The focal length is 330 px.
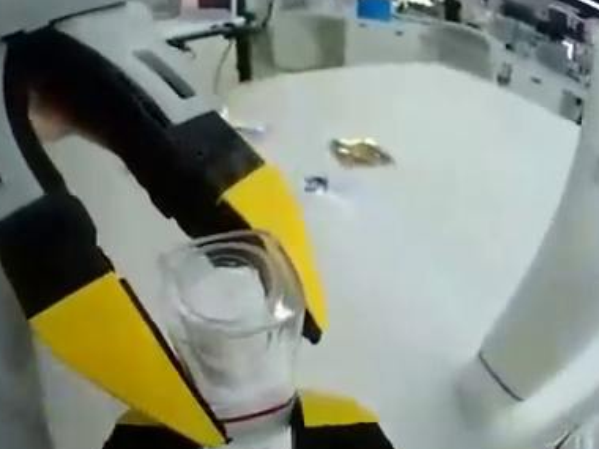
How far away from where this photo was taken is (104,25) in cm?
8.2

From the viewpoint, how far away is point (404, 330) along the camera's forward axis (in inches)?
7.71

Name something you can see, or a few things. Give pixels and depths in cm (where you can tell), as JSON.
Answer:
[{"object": "gold packet", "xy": [361, 152], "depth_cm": 38.4}, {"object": "small clear glass jar", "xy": [230, 317]}]

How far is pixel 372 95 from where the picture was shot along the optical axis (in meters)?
0.585

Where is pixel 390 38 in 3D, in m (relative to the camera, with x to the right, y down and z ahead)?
(0.778, -1.495, 2.336)

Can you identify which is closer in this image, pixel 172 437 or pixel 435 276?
pixel 172 437

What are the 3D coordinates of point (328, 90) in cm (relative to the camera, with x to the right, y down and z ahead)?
(6.0, -25.1, 59.2)

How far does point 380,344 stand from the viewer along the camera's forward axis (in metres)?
0.188

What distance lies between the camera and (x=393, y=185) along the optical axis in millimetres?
329

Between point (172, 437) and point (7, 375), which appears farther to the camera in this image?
point (7, 375)

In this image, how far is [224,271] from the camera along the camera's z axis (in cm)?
6.6

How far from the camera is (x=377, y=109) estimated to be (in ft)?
1.694

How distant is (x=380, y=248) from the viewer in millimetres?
255

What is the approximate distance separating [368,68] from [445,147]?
48.0 cm

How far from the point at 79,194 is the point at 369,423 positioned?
0.357 metres

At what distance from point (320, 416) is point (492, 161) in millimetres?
432

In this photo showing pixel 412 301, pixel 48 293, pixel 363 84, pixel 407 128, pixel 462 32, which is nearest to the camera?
pixel 48 293

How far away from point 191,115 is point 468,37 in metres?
2.106
